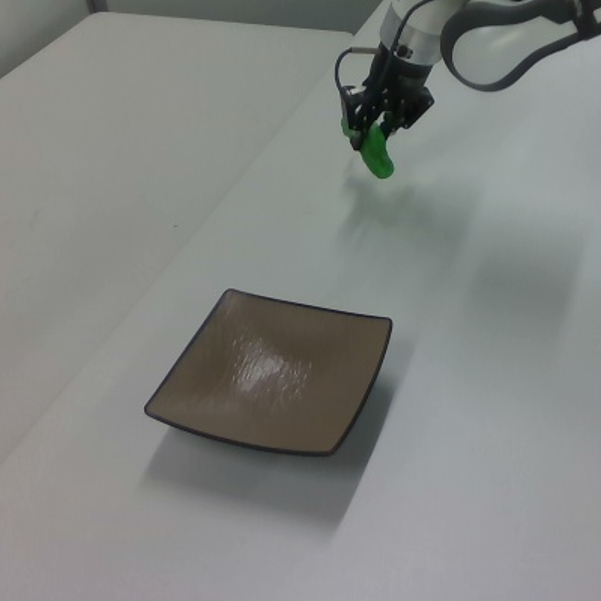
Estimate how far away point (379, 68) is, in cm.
116.8
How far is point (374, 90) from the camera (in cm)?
119.3
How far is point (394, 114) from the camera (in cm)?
124.0
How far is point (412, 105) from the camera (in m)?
1.26
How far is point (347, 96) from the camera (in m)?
1.19
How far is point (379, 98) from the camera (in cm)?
120.7
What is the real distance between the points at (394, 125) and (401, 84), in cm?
10.3
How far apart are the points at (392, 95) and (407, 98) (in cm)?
2.6
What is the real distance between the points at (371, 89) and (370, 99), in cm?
1.9
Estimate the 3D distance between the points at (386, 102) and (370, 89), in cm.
3.1
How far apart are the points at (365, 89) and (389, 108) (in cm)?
5.2
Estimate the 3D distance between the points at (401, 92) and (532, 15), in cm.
25.2
